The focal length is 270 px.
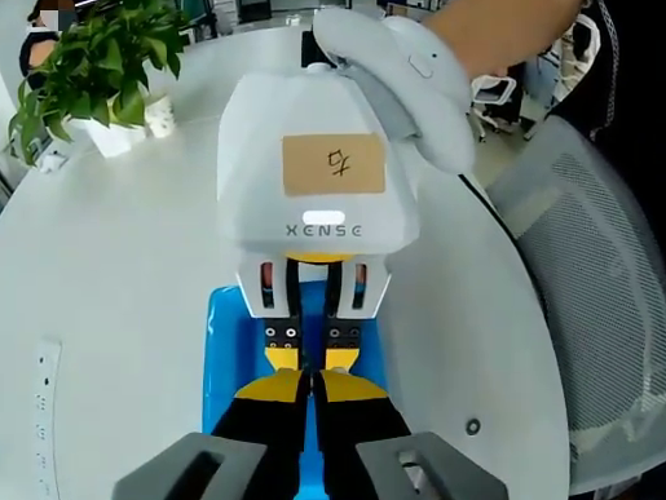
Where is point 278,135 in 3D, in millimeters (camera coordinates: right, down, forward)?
(-14, -30, 65)

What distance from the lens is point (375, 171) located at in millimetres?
66

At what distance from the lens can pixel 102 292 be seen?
235 millimetres

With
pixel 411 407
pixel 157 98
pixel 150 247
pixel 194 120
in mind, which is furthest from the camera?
pixel 194 120

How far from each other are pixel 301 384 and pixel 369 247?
6.7cm

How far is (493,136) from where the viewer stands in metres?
1.787

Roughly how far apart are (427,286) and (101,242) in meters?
0.415

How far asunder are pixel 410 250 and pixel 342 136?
0.235 meters

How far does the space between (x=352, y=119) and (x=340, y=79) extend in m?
0.014

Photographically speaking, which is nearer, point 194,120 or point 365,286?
point 365,286

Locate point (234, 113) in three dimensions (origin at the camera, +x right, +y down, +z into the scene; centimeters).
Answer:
(-3.0, -4.4, 7.5)

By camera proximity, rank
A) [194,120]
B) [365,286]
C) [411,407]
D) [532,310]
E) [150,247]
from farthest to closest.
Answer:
[194,120] → [150,247] → [532,310] → [411,407] → [365,286]

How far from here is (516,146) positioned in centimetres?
174.1

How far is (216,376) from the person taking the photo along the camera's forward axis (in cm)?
16.5

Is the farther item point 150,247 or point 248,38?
point 248,38

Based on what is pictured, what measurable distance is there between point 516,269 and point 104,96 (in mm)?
647

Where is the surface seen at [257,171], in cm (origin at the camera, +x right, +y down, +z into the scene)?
(-1.9, -2.1, 6.7)

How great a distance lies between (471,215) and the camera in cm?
31.6

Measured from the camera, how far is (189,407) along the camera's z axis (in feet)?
0.597

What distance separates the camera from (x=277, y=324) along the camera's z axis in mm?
153

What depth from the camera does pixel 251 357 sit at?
0.694ft

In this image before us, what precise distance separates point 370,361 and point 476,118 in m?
2.261

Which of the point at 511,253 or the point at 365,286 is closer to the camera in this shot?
the point at 365,286
